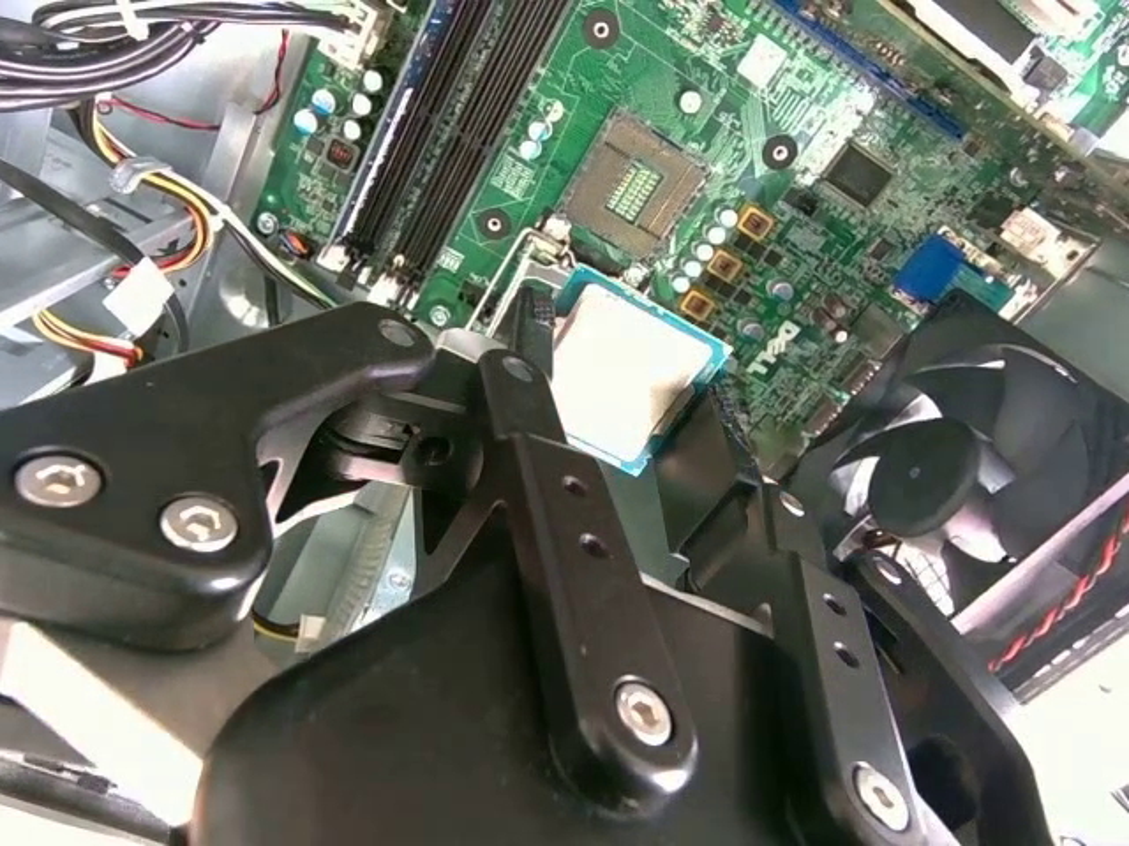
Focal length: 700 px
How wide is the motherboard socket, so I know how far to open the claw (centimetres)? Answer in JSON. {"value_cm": 4.1}
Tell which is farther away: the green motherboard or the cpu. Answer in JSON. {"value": "green motherboard"}
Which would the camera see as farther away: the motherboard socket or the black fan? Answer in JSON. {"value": "motherboard socket"}
